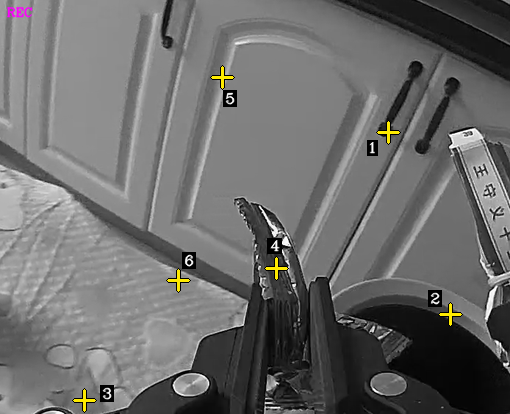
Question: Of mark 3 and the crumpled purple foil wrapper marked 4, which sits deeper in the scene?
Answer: Mark 3

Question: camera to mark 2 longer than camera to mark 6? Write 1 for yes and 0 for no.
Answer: 1

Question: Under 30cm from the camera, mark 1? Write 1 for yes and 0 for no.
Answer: 0

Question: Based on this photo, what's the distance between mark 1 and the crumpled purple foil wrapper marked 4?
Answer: Around 57.9cm

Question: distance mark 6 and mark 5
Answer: Around 49.4cm

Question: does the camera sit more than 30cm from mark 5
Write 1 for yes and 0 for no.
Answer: 1

